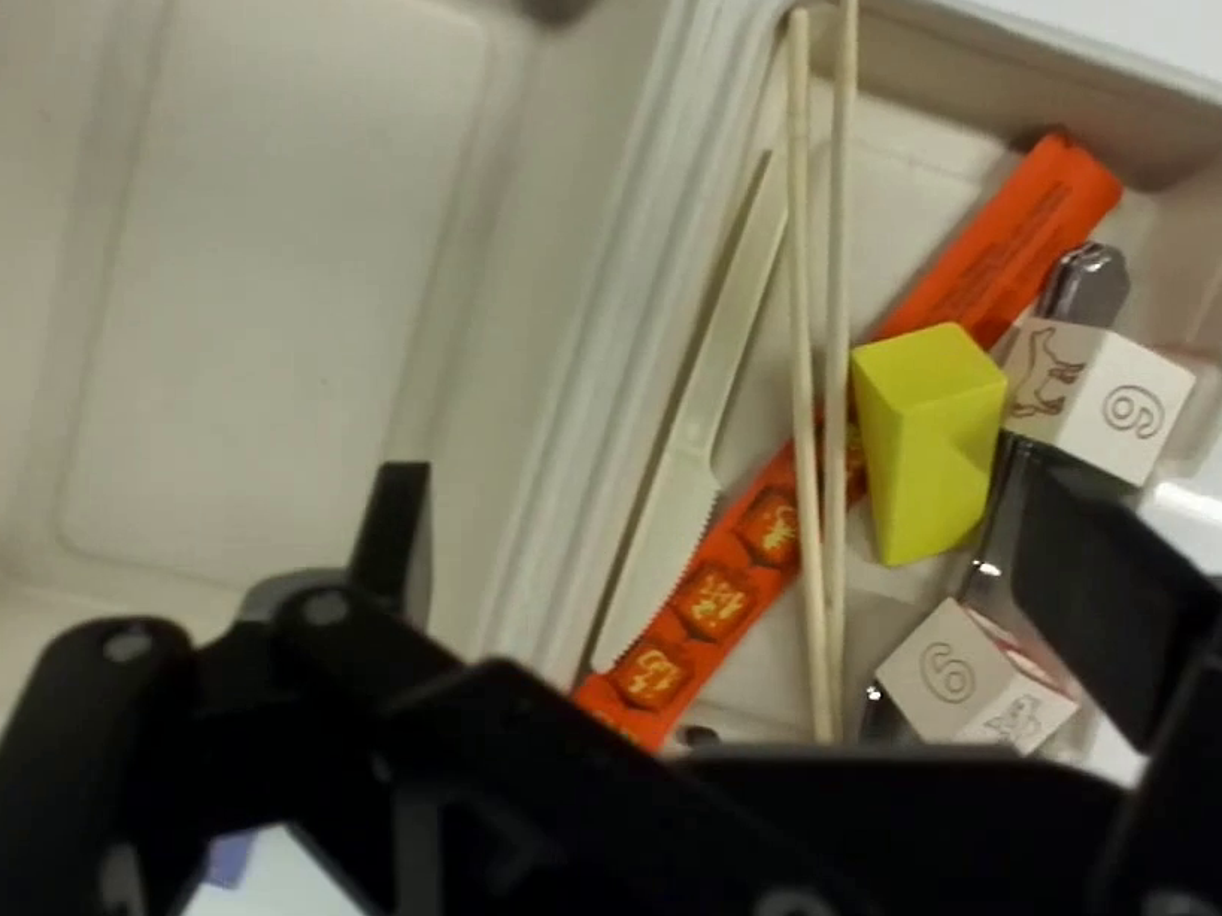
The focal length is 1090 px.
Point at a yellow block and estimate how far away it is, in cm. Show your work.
Pixel: (930, 382)
Endpoints: (865, 453), (996, 432)
Size in pixels = sqrt((996 - 865)^2 + (453 - 432)^2) = 133 px
True size: about 3.2 cm
Distance from the camera = focal length * true size / size in pixels = 1090 * 3.2 / 133 = 26.2 cm
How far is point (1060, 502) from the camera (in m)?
0.149
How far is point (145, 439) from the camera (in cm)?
30.0
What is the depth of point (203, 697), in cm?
11.0
